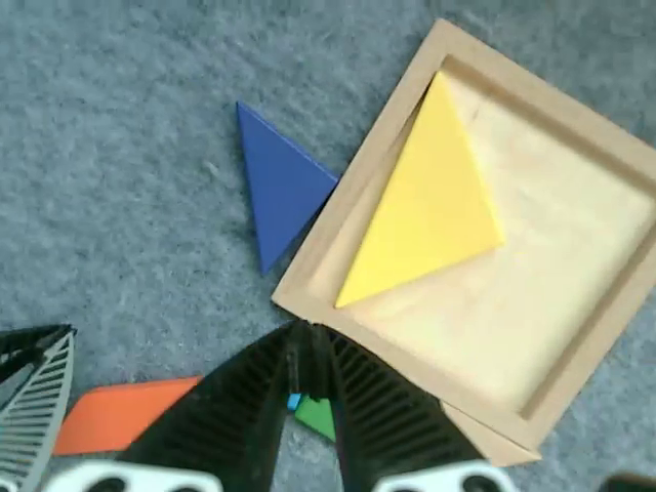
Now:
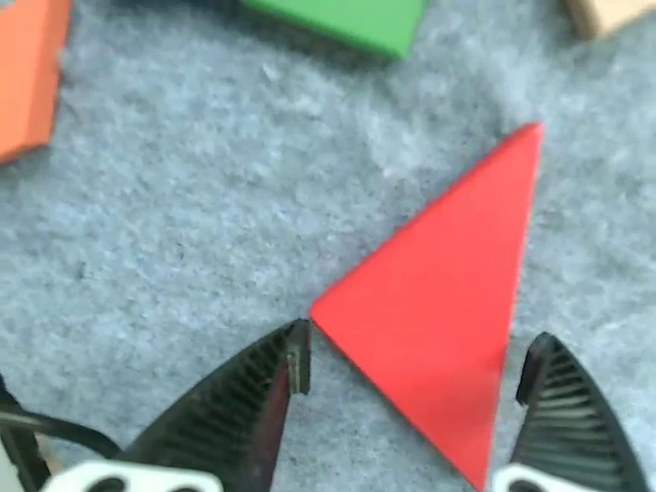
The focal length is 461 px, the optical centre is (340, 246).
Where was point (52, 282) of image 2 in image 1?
out of view
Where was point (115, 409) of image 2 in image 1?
out of view
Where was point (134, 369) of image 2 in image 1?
out of view
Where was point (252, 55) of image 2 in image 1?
[288, 428]
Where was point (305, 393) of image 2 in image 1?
on the gripper
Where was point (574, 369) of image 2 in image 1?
on the gripper
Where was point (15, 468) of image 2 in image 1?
out of view
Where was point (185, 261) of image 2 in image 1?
out of view
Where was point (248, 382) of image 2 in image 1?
on the gripper
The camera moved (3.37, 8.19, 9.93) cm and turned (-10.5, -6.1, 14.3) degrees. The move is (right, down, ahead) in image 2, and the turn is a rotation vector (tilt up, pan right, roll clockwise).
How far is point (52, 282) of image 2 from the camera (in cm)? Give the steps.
Match in image 1: out of view, so can't triangulate
Estimated depth ≈ 12.5 cm
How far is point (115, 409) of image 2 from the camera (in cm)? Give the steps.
Match in image 1: out of view, so can't triangulate
Estimated depth ≈ 13.7 cm
